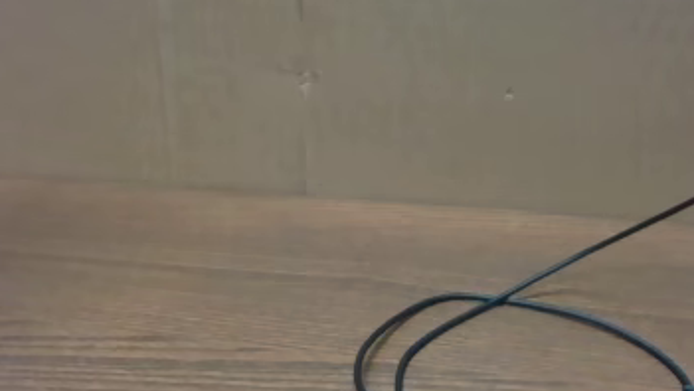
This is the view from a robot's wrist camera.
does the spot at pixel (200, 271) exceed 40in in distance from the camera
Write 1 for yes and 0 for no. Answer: 0
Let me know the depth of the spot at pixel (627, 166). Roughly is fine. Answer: About 23in.
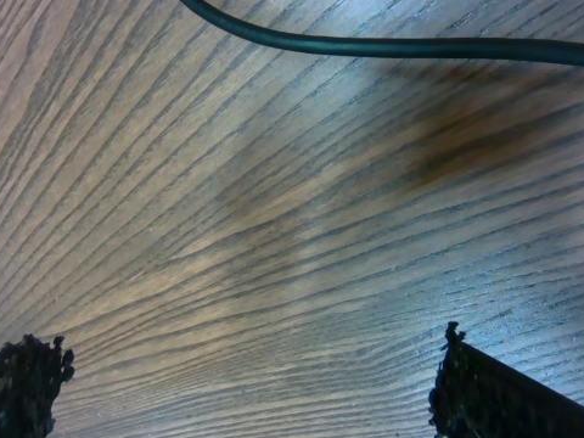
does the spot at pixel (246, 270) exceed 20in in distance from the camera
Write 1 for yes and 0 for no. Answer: 0
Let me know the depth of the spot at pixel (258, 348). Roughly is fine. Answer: About 7in.
